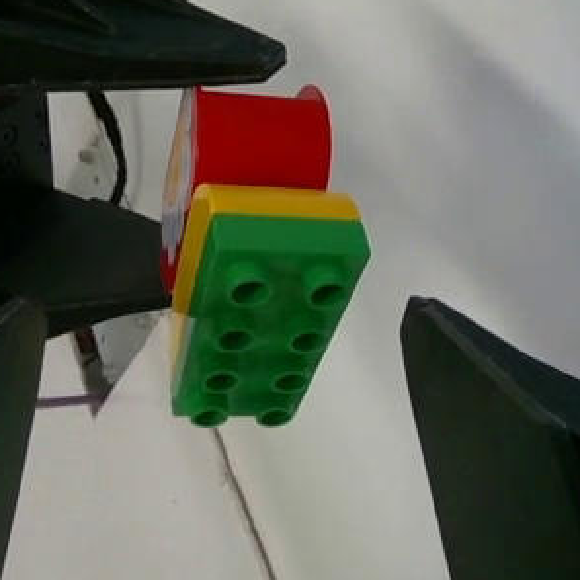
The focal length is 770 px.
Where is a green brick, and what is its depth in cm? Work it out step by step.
Location: (276, 280)
Edges: (192, 301), (330, 336)
Size in the image = √((330 - 192)² + (336 - 301)²) = 142 px
Actual size ≈ 3.0 cm
Depth = focal length × actual size / size in the image = 770 × 3.0 / 142 = 16.3 cm
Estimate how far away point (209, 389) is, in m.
0.170
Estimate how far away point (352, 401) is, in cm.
38.9
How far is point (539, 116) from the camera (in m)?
0.325
